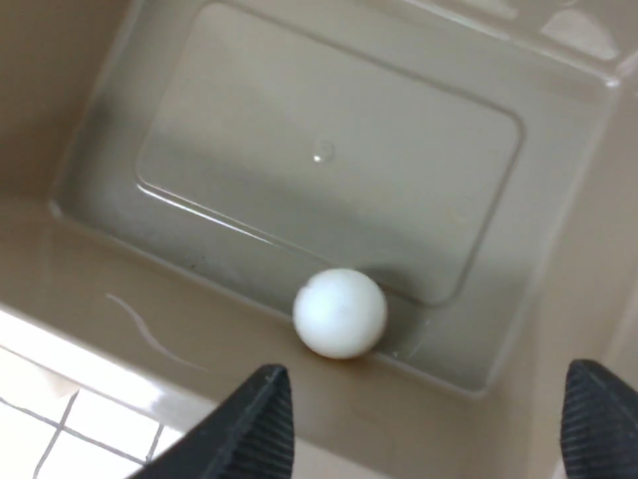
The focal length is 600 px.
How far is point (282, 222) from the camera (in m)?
0.29
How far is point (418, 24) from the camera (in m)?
0.29
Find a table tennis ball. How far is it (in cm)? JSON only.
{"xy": [340, 301], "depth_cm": 25.2}
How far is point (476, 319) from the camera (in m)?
0.28
